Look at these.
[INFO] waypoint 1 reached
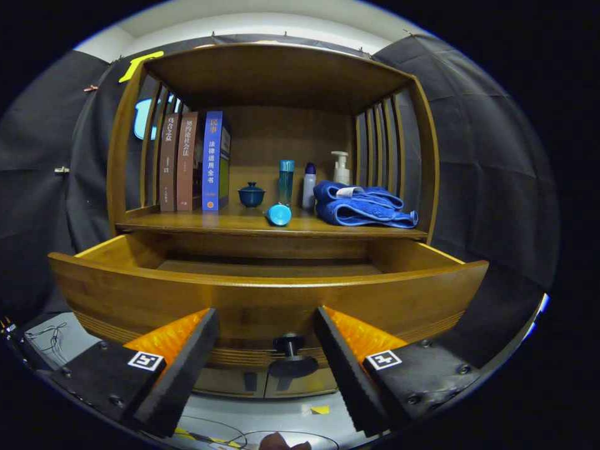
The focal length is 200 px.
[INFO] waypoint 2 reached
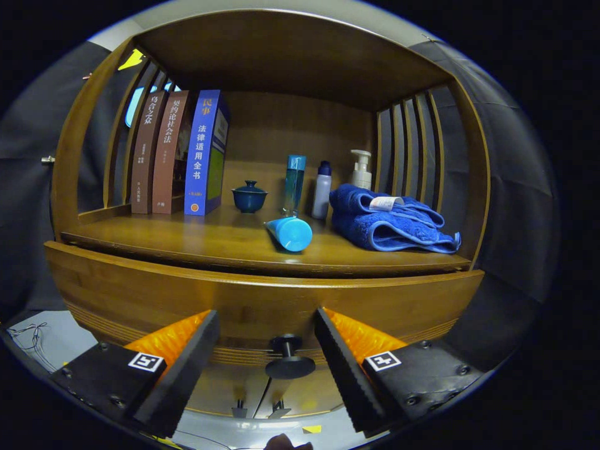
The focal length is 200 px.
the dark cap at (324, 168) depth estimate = 0.421 metres
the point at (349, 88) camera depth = 0.377 metres
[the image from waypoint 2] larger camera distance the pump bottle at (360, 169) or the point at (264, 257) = the pump bottle at (360, 169)
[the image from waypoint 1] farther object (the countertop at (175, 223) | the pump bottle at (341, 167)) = the pump bottle
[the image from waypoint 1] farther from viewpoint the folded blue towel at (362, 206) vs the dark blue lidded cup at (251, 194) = the dark blue lidded cup
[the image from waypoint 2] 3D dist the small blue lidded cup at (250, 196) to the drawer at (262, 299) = 0.284 metres
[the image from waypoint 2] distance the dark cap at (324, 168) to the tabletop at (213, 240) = 0.312 metres
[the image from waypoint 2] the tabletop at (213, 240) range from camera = 0.189 metres
